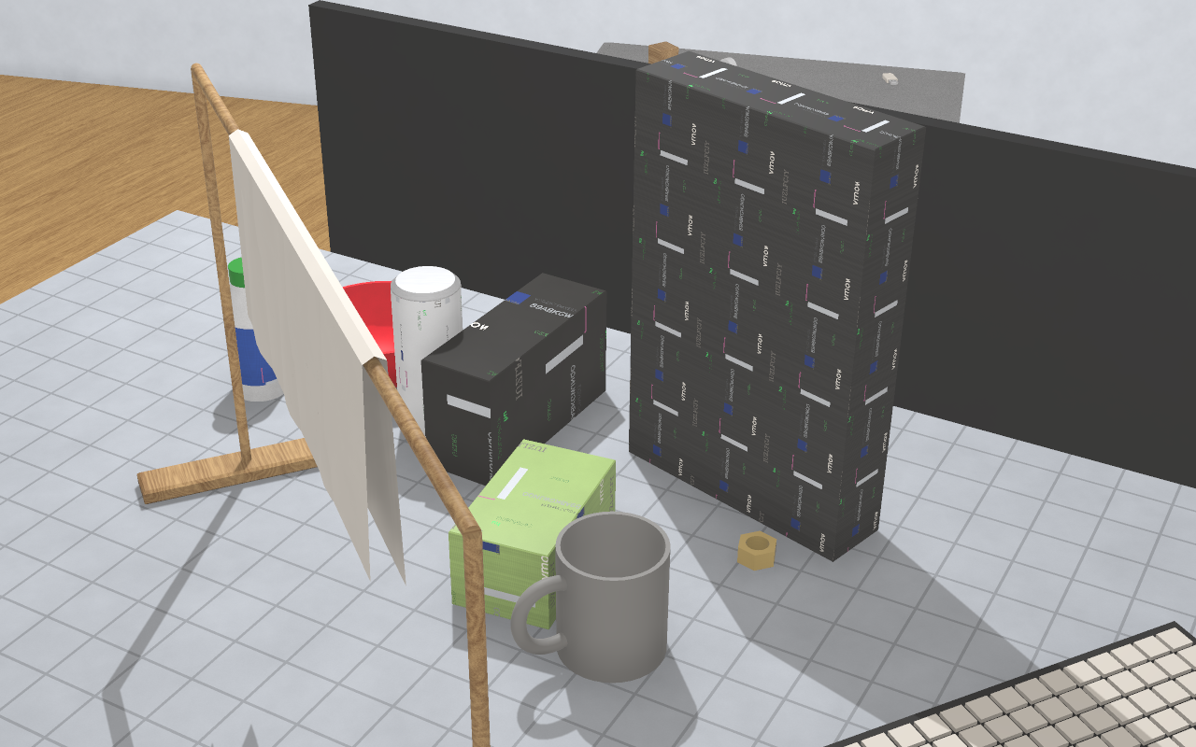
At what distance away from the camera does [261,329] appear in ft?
3.096

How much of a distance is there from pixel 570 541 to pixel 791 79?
5.585 feet

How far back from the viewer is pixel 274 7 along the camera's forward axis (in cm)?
373.8

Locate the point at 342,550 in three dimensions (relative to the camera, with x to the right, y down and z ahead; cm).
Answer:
(-18.2, 12.6, 112.7)

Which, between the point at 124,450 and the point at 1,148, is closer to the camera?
the point at 124,450

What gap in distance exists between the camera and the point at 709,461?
1173 millimetres

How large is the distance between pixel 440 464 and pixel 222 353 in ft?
2.537

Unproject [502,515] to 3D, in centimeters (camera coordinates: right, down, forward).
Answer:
(-6.4, 9.5, 106.0)

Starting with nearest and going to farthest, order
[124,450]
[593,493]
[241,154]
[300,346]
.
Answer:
[300,346] < [241,154] < [593,493] < [124,450]

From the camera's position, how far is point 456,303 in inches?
47.04

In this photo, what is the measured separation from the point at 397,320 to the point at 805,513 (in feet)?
1.108

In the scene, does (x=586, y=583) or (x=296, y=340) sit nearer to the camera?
(x=296, y=340)

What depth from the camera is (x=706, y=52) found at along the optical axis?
8.839ft

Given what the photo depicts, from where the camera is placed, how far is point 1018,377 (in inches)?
59.72

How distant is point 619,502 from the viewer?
118.0cm

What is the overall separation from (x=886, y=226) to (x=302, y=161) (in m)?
2.710

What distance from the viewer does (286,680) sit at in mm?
1010

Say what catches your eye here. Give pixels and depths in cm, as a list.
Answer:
- mug [605,609]: 97.9 cm
- box [769,293]: 106.6 cm
